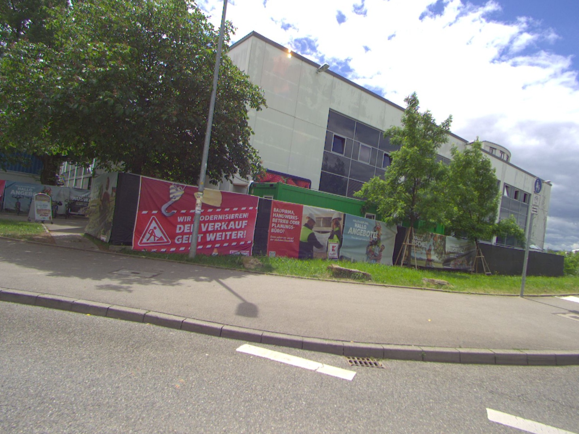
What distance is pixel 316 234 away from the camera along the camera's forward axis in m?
13.0

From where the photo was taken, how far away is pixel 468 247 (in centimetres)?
1987

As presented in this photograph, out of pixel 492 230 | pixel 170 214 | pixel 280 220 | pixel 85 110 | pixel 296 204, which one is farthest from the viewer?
pixel 492 230

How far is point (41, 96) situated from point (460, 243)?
1913cm

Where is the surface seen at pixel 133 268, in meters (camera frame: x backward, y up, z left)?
(-7.32, -1.02, 3.18)

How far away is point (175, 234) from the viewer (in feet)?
33.5

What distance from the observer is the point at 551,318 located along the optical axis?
24.6 ft

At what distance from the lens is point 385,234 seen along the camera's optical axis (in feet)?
51.5

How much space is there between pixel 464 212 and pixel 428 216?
6.69 meters

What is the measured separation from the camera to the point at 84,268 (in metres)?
6.87

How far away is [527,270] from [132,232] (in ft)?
87.0

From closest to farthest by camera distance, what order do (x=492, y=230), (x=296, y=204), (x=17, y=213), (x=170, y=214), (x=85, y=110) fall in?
(x=85, y=110)
(x=170, y=214)
(x=296, y=204)
(x=492, y=230)
(x=17, y=213)

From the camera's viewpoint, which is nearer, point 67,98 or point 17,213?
point 67,98

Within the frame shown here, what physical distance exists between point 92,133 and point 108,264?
3.63 meters

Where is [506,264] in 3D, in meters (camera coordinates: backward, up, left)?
(-23.08, -2.99, -14.23)

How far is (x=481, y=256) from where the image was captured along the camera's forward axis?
20.1 m

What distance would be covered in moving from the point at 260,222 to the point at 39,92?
6526mm

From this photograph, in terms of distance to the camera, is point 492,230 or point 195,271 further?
point 492,230

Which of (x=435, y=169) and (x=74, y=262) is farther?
(x=435, y=169)

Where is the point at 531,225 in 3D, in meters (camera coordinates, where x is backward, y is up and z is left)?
(-40.15, -0.97, -27.54)

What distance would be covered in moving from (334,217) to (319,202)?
152cm

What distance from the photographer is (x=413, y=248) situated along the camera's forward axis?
654 inches

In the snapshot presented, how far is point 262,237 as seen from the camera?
11.5m
